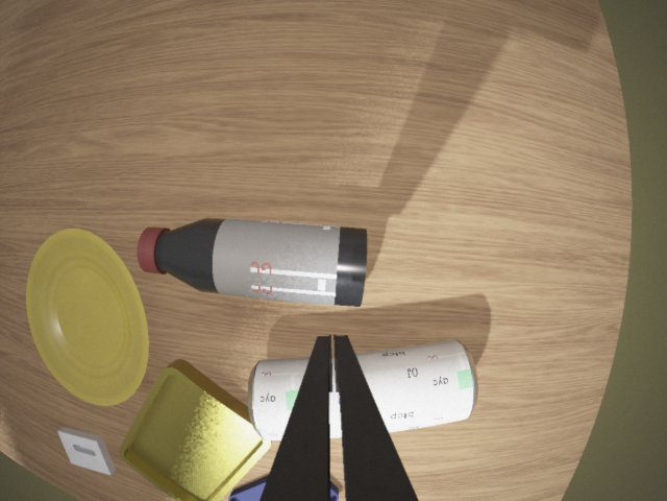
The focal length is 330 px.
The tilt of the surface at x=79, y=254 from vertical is 67°.
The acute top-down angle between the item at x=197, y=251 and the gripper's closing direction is 6°.
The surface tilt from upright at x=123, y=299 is 65°.
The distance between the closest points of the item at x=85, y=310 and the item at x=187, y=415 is 1 centimeter.
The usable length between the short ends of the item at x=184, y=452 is 12 centimeters.
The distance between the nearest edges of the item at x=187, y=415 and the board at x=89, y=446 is 3 centimeters.
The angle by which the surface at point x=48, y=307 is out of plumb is 63°.
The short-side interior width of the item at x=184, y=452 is 8 centimeters.
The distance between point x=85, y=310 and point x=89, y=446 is 14 centimeters.
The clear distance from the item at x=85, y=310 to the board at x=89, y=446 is 5 centimeters.
